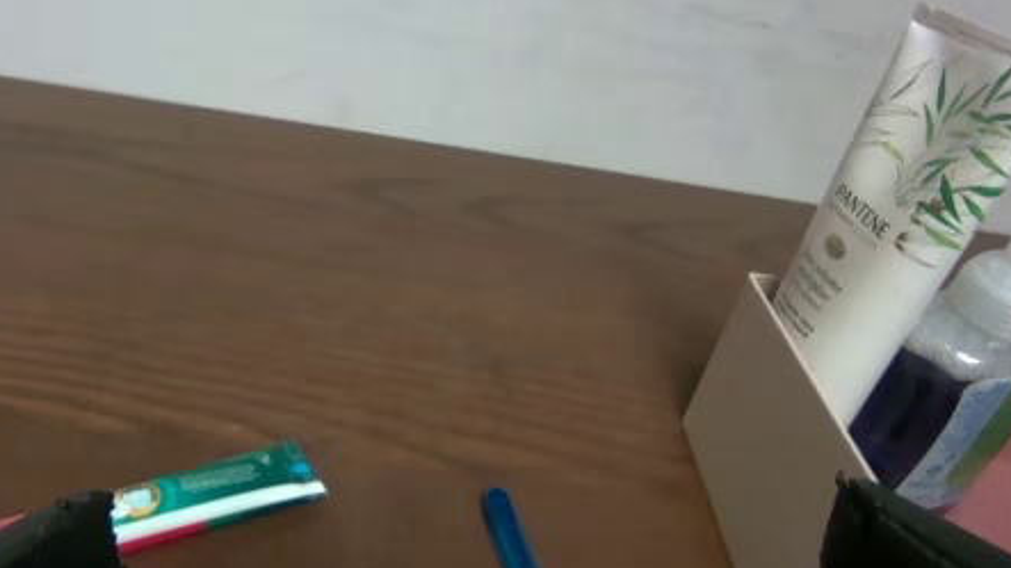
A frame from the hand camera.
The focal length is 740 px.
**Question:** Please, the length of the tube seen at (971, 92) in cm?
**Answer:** ~12.4cm

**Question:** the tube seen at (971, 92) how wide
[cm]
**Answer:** ~5.0cm

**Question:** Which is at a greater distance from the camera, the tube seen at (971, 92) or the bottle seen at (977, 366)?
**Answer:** The bottle

